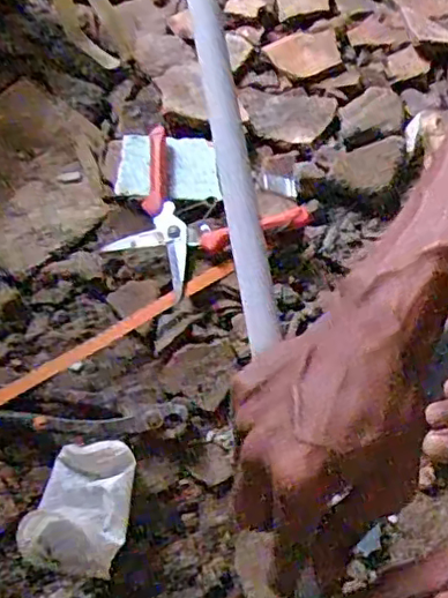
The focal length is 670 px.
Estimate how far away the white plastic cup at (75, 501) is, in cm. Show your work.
Edge pixels: (75, 445), (75, 577)
Actual size parallel to the image plane ≈ 9.5 cm
Size in the image = 577 − 445 = 132 px
Depth = focal length × actual size ÷ size in the image = 670 × 9.5 ÷ 132 = 48.2 cm
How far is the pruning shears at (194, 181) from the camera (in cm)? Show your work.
Edge pixels: (121, 141), (307, 223)
Actual size parallel to the image plane ≈ 17.6 cm
Size in the image = √((307 − 121)² + (223 − 141)²) = 203 px
Depth = focal length × actual size ÷ size in the image = 670 × 17.6 ÷ 203 = 58.1 cm
